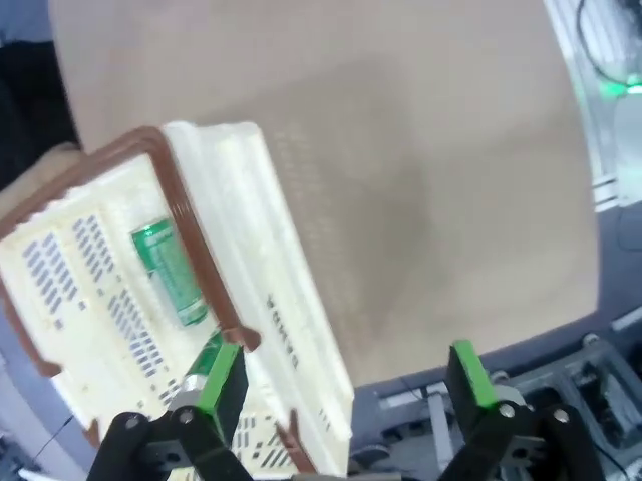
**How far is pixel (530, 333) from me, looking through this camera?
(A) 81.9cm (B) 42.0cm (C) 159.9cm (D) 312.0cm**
B

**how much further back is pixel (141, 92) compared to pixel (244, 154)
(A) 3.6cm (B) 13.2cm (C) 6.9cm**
C

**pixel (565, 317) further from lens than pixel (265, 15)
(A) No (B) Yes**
B

